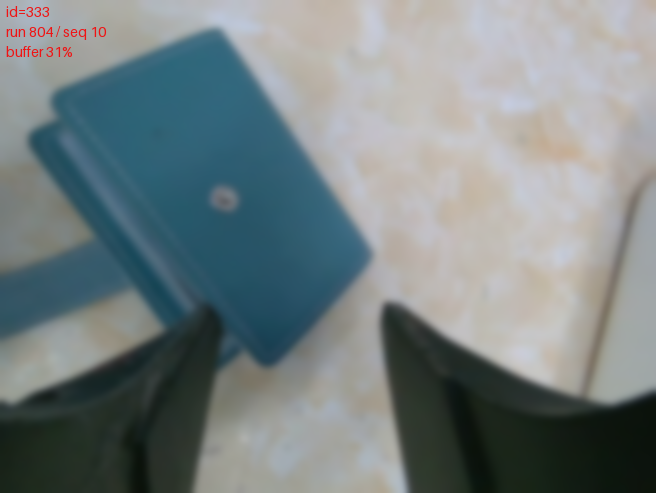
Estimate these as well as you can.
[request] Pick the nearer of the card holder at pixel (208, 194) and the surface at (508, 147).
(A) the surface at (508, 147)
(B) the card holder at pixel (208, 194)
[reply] (B) the card holder at pixel (208, 194)
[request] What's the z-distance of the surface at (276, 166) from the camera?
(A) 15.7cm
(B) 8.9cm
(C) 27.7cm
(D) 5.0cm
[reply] (A) 15.7cm
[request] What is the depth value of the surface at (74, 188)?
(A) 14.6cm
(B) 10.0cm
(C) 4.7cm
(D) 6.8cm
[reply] (A) 14.6cm
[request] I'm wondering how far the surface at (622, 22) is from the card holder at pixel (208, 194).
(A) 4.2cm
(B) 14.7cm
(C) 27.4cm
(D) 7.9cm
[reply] (C) 27.4cm
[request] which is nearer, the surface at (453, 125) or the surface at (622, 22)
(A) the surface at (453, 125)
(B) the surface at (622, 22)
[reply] (A) the surface at (453, 125)
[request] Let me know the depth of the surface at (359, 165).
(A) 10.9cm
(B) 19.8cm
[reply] (B) 19.8cm
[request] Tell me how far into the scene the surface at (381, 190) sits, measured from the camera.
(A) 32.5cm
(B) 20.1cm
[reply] (B) 20.1cm
